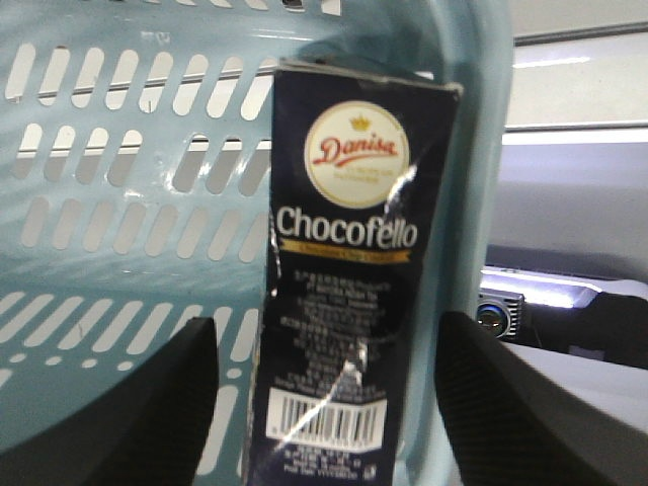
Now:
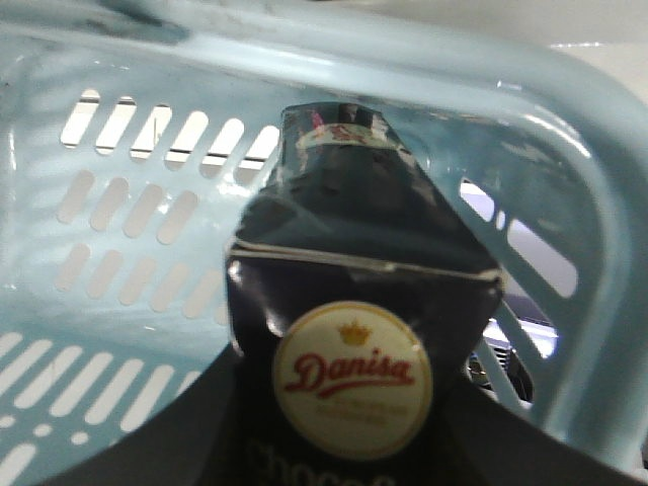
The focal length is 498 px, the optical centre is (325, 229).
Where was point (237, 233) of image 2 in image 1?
moved
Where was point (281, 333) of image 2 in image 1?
moved
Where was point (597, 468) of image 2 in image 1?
on the gripper
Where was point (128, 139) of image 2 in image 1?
[70, 76]
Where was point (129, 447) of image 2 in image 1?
on the gripper
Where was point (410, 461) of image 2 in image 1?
on the gripper
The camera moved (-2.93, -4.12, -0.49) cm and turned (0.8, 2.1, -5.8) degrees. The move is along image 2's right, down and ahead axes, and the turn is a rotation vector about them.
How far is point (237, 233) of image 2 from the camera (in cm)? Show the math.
In image 1: it moved, so can't triangulate
Depth by eye ≈ 8.1 cm
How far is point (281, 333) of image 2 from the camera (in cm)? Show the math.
In image 1: it moved, so can't triangulate
Depth by eye ≈ 7.4 cm
